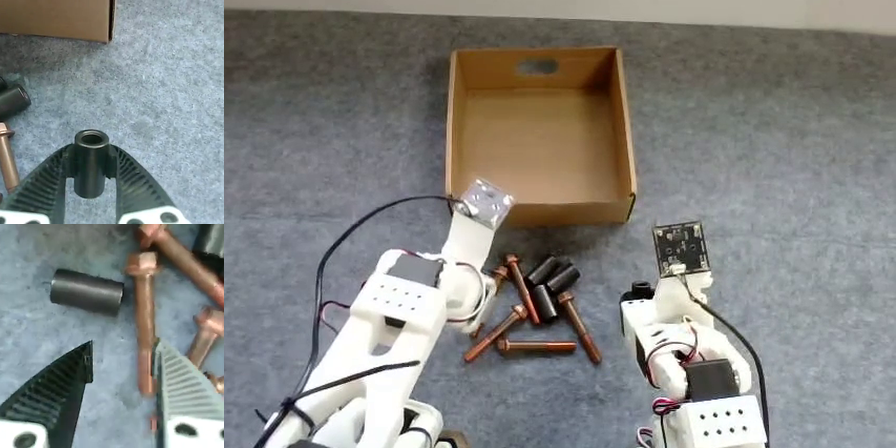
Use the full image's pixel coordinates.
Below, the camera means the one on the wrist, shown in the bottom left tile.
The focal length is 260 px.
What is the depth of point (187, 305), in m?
0.129
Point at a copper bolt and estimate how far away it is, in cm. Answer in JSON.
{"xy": [144, 321], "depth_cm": 12.5}
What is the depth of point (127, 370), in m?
0.138
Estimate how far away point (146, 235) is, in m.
0.110
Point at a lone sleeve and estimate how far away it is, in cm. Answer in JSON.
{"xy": [87, 291], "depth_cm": 11.7}
